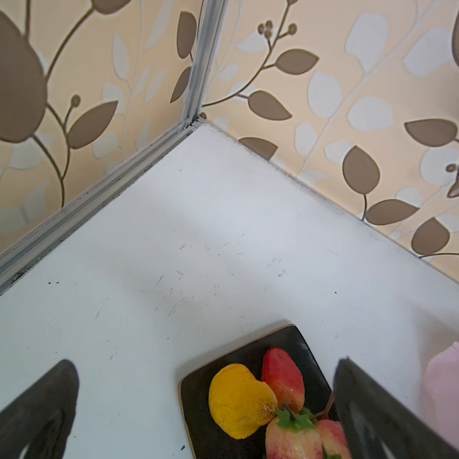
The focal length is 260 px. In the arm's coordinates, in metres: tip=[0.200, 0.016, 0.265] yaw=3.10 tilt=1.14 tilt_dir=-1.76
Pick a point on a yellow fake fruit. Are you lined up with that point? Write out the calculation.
Yellow fake fruit: pixel (242, 400)
Where the gripper would land if it went straight down: (134, 418)
Gap right in the image: about 0.103 m
Gap up in the image: about 0.012 m
Image right, in the arm's axes = (cos(yaw), sin(yaw)) = (cos(3.10), sin(3.10)) = (-0.999, 0.042)
Image up, in the arm's axes = (-sin(yaw), cos(yaw)) = (-0.042, -0.999)
Move = gap right * image right + gap up * image up = 0.103 * (-0.999, 0.042) + 0.012 * (-0.042, -0.999) = (-0.103, -0.008) m
Goal = tip + move = (0.200, 0.016) + (-0.103, -0.008) = (0.097, 0.008) m
Length of the move = sqrt((-0.103)^2 + (-0.008)^2) = 0.103 m
Lined up (within 0.02 m)? 0.103 >= 0.02, so no
